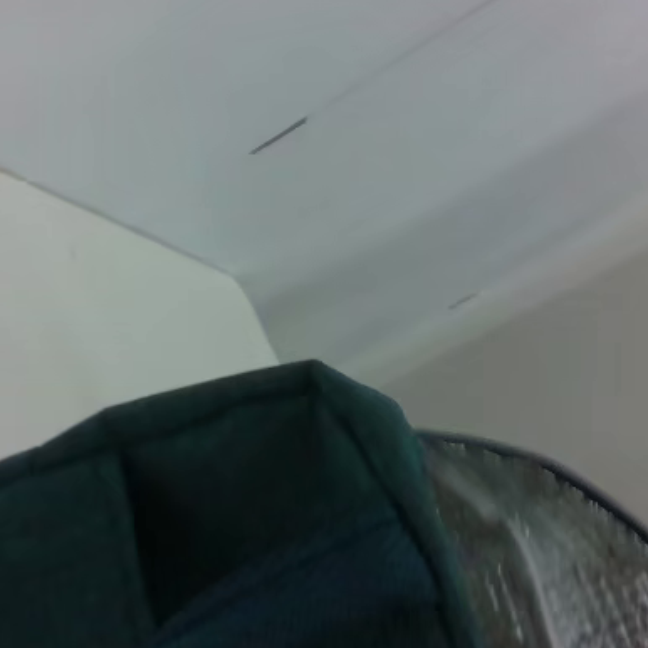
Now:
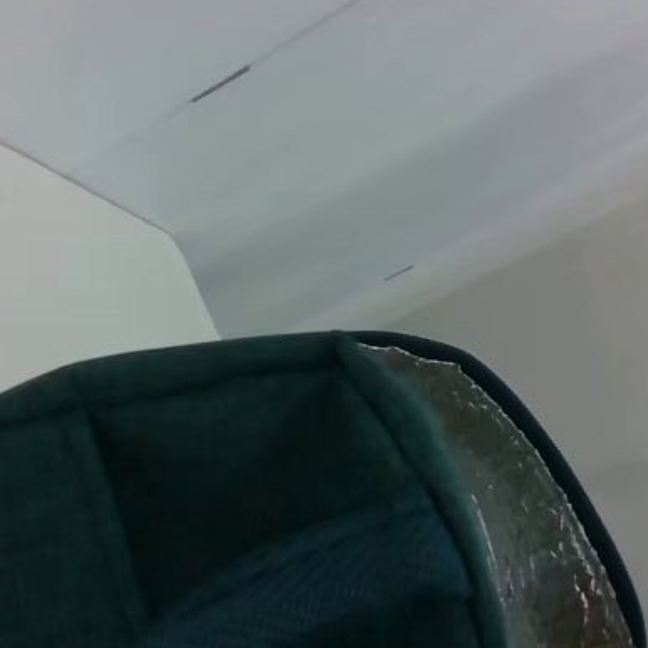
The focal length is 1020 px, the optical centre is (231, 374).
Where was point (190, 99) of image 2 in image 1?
[249, 151]
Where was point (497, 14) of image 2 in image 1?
[548, 54]
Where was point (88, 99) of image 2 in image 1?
[151, 157]
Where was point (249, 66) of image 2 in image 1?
[307, 117]
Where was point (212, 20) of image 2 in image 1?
[268, 79]
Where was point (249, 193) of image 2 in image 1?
[308, 234]
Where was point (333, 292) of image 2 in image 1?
[394, 323]
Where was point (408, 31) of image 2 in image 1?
[460, 75]
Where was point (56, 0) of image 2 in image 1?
[121, 71]
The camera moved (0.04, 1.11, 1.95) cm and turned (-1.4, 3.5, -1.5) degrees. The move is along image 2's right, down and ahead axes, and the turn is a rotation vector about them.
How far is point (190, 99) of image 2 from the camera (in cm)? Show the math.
Match in image 1: (249, 151)
Lens distortion: small
With the camera's turn undone = (249, 151) rotated by (1.4, -3.5, 1.5) degrees = (193, 124)
Disparity in y = 124 − 99 = 25 px
Pixels from centre = 124 − 374 = -250 px
Depth = (focal length × move down − pixels from centre × move ahead) ÷ disparity = (1020 × 1.11 − (-250) × 1.95) ÷ 25 = (1132.2 − (-487.5)) ÷ 25 = 1619.7 ÷ 25 = 64.8 cm
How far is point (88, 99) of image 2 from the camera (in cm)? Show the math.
Match in image 1: (151, 157)
Lens distortion: small
With the camera's turn undone = (151, 157) rotated by (1.4, -3.5, 1.5) degrees = (93, 126)
Disparity in y = 126 − 99 = 27 px
Pixels from centre = 126 − 374 = -248 px
Depth = (focal length × move down − pixels from centre × move ahead) ÷ disparity = (1020 × 1.11 − (-248) × 1.95) ÷ 27 = (1132.2 − (-483.6)) ÷ 27 = 1615.8 ÷ 27 = 59.8 cm
